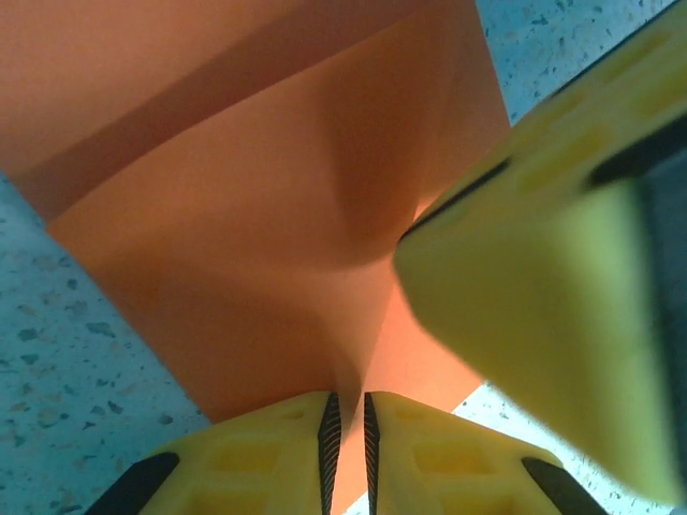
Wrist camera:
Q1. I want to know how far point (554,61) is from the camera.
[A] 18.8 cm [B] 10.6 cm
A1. [B]

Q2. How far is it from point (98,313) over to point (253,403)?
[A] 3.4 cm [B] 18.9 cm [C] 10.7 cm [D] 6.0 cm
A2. [A]

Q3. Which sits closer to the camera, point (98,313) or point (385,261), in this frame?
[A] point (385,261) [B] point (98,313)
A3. [B]

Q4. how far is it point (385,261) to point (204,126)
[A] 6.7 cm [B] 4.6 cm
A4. [B]

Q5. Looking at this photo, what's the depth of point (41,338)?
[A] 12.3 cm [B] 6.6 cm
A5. [B]

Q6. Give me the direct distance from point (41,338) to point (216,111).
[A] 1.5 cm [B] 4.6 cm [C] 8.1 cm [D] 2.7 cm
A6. [B]

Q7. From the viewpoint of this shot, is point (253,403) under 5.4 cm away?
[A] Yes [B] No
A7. [B]

